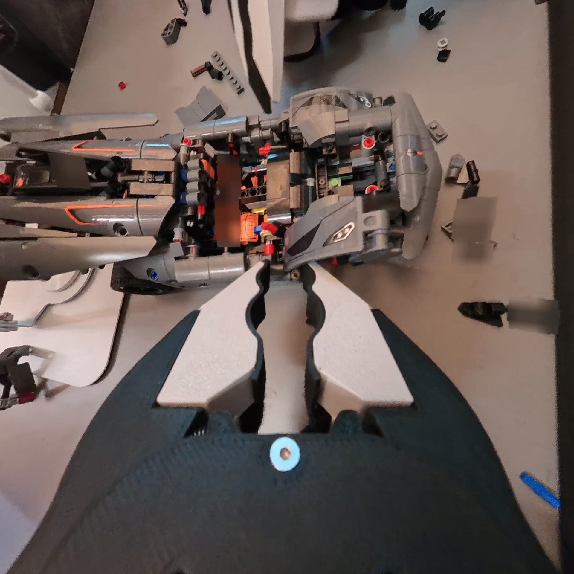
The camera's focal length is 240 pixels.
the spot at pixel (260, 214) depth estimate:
170 mm.
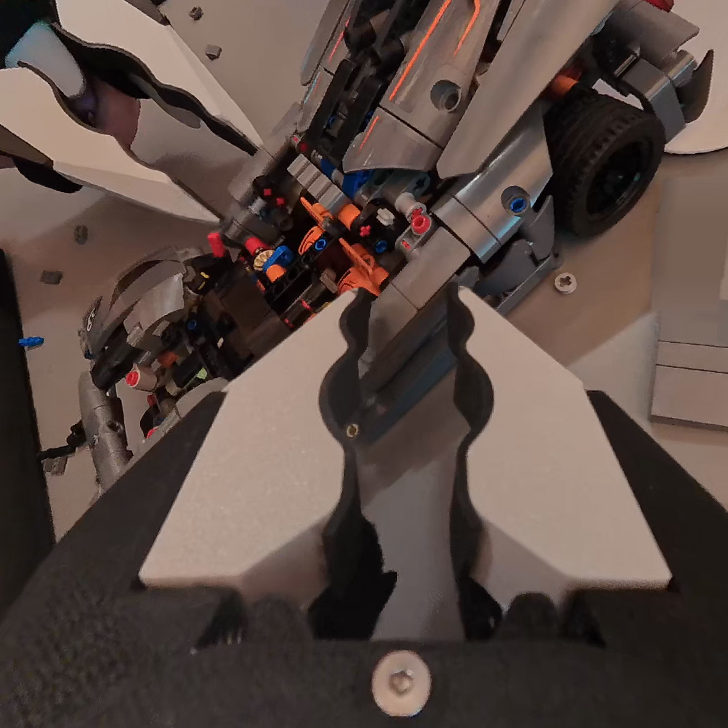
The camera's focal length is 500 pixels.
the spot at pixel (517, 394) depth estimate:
91 mm.
